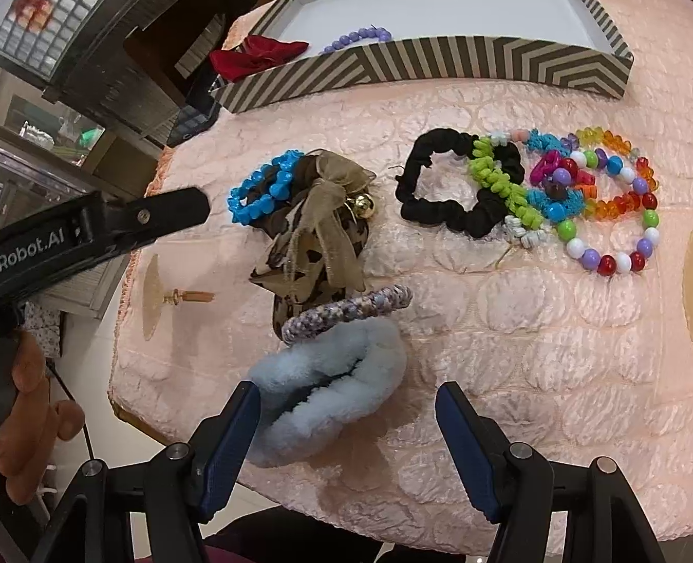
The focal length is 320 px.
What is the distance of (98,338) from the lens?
5.567 feet

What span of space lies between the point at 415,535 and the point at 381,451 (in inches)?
1.84

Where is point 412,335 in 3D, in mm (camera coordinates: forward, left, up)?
(141, -30, -24)

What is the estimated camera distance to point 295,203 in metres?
0.151

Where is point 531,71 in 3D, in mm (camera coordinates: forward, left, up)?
(140, -114, 133)

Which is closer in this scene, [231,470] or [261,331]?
[231,470]

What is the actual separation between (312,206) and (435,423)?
0.353ft

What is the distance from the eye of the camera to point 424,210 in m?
0.145

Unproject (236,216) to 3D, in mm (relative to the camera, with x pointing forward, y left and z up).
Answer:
(177, 65, 39)

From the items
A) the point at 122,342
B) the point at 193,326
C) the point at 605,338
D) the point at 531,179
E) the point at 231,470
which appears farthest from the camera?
the point at 122,342

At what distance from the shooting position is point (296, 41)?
0.808 feet

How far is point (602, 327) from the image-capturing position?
0.346 feet

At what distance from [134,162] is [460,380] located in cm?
219.5

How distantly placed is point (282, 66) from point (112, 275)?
7.279 ft

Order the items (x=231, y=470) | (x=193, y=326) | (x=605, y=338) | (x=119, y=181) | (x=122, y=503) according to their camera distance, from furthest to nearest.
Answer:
(x=119, y=181)
(x=193, y=326)
(x=605, y=338)
(x=231, y=470)
(x=122, y=503)

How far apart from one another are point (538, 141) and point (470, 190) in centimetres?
4.9

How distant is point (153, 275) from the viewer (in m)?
0.236

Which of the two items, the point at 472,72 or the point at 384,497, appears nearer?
the point at 384,497

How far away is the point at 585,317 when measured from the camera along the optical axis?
0.110 m

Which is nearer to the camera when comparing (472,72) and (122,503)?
(122,503)

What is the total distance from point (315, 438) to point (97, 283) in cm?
229.5

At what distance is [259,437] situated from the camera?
0.113m

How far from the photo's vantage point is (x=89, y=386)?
1607 millimetres
